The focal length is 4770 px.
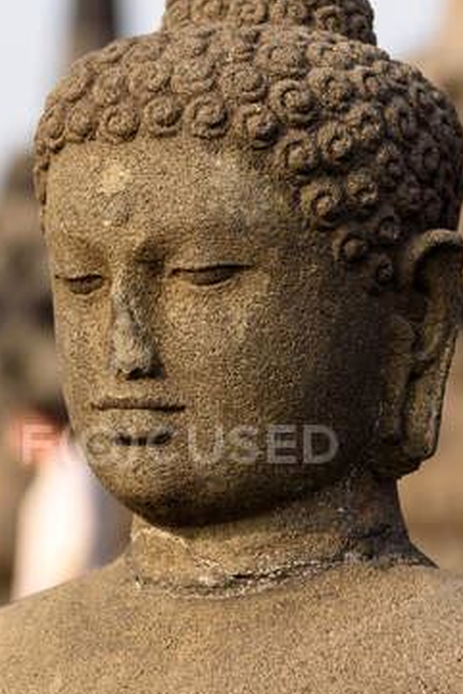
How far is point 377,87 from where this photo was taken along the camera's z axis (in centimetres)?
667

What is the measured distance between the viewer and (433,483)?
27704mm

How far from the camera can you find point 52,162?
6950mm

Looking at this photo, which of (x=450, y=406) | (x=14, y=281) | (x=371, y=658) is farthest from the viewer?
(x=14, y=281)

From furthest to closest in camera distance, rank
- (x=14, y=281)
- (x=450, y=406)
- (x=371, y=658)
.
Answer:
1. (x=14, y=281)
2. (x=450, y=406)
3. (x=371, y=658)

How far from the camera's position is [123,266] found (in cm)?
662

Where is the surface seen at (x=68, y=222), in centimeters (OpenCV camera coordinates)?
(-23, -18, 677)

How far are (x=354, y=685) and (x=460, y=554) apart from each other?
20.7m

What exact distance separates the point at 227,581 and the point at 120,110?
0.67m

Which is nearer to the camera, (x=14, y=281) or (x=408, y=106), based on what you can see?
(x=408, y=106)

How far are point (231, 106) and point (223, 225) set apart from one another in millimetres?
167

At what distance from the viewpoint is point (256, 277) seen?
656 centimetres

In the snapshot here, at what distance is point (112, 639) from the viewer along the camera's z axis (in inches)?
262

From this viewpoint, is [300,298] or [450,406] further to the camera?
[450,406]

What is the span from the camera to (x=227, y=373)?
6551mm

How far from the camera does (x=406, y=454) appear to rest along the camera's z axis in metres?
6.89

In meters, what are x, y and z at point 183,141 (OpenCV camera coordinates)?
(-0.07, -0.28, 6.57)

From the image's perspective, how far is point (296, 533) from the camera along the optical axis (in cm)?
667

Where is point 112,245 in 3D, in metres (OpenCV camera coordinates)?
(-0.17, -0.14, 6.62)

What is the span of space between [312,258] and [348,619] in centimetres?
52

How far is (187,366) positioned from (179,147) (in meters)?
0.30

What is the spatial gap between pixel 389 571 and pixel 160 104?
2.39 ft
